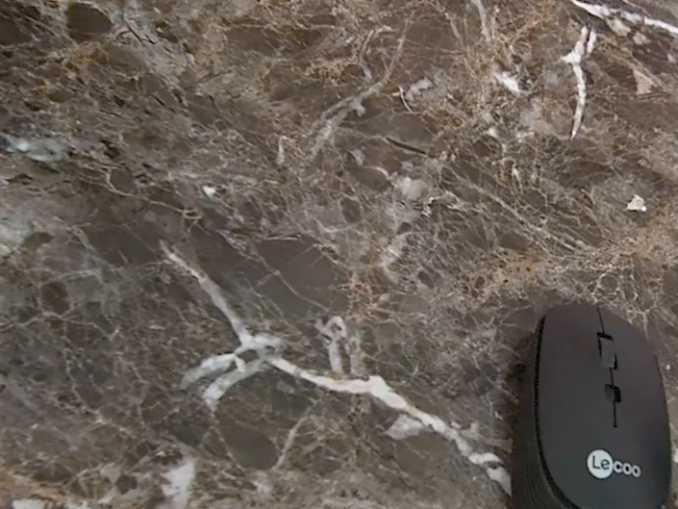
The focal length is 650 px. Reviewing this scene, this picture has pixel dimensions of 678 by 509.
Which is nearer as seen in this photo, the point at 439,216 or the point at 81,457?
the point at 81,457

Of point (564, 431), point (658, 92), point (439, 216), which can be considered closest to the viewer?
point (564, 431)

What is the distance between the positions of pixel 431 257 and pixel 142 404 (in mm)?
114

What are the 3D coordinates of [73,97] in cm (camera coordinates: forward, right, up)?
(27.9, -9.0, 5.1)

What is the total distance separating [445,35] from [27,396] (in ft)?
0.724

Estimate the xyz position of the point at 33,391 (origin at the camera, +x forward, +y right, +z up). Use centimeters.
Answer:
(23.0, -9.0, -4.1)

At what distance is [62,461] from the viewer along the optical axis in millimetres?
220

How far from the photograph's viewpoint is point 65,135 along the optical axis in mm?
272

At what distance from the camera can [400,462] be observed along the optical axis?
0.743ft

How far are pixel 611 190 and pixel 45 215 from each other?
0.738 ft

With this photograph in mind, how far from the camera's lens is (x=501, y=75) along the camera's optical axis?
314mm

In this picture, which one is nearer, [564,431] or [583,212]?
[564,431]

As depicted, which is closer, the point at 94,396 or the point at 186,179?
the point at 94,396

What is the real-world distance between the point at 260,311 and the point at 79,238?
62 millimetres

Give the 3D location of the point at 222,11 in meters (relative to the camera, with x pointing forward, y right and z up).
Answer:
(0.308, -0.042, 0.093)

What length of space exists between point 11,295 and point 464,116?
18.3cm

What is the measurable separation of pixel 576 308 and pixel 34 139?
0.666ft

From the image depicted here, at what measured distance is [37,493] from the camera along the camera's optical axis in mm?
215

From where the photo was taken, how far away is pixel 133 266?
25.1cm

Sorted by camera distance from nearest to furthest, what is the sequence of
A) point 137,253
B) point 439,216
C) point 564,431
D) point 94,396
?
point 564,431 → point 94,396 → point 137,253 → point 439,216

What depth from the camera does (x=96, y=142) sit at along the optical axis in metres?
0.272

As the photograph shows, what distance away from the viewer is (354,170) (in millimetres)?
279

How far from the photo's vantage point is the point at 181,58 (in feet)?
0.964
